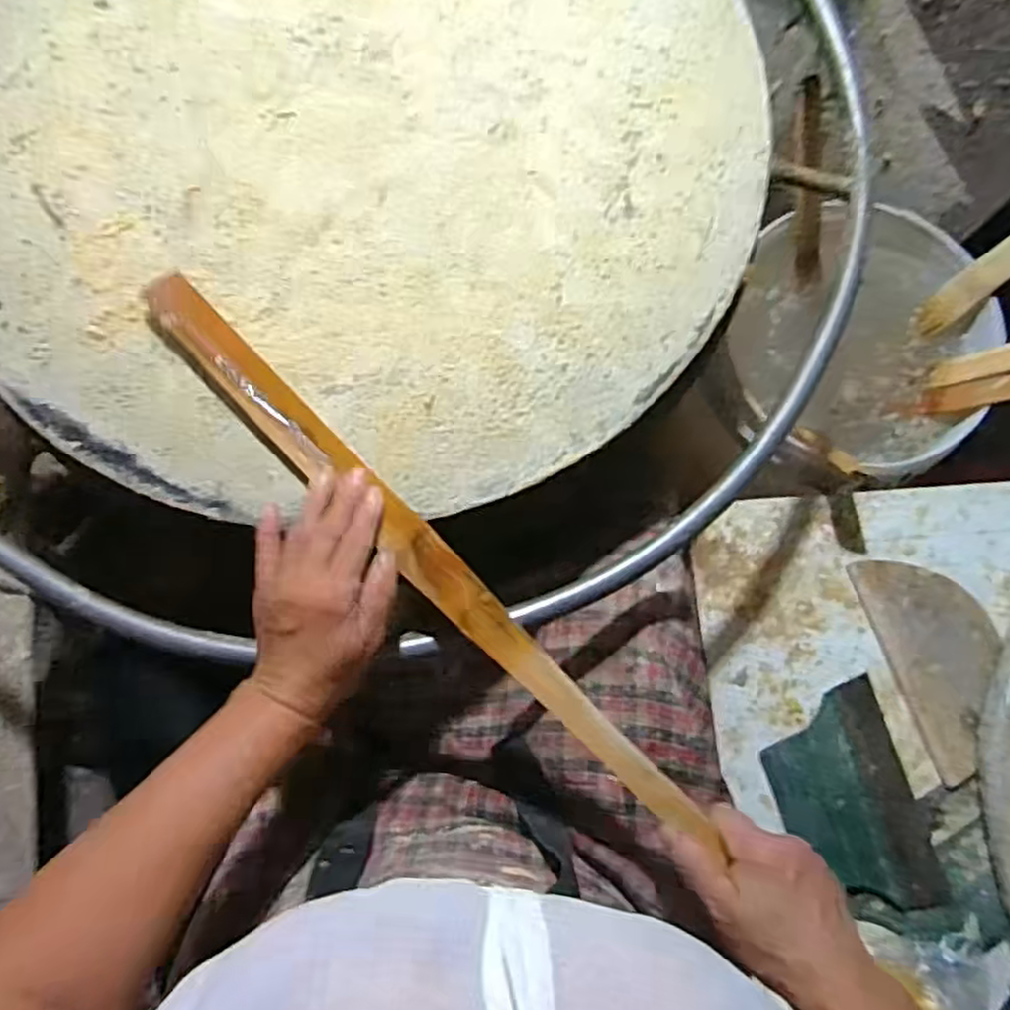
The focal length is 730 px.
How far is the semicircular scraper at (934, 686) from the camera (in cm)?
65.8
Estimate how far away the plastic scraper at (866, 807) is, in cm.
63.7
